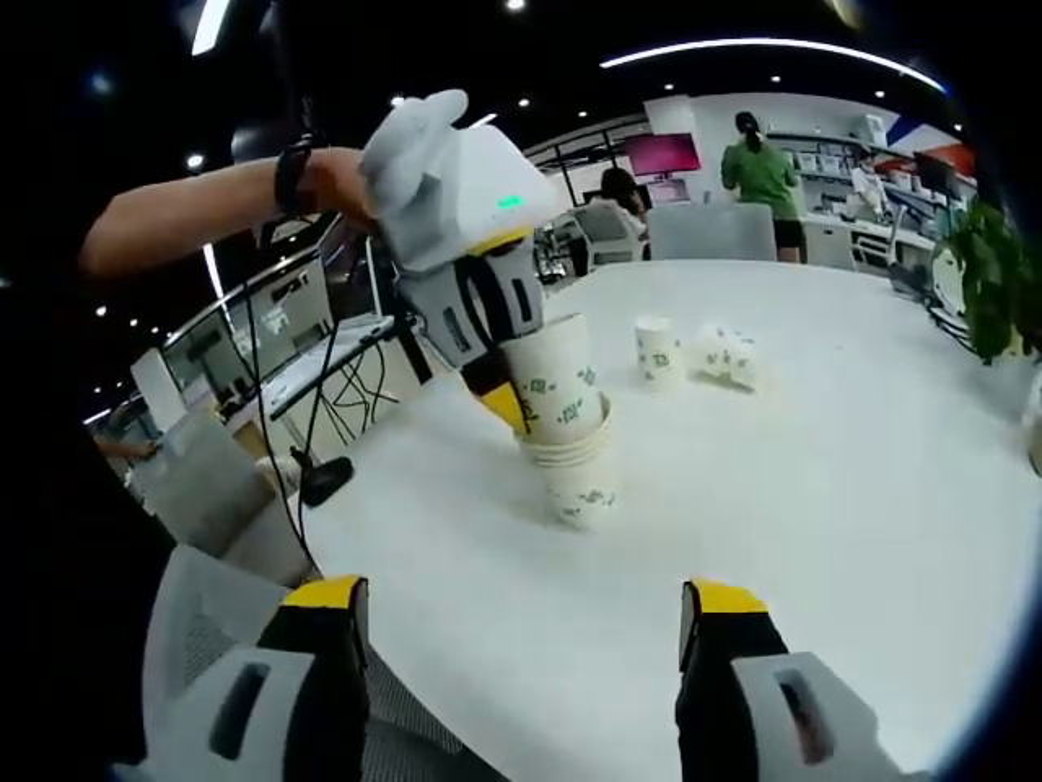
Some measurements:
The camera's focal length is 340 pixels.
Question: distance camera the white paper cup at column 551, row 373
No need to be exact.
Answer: 20 cm.

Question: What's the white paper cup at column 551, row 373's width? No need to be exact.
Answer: 5 cm.

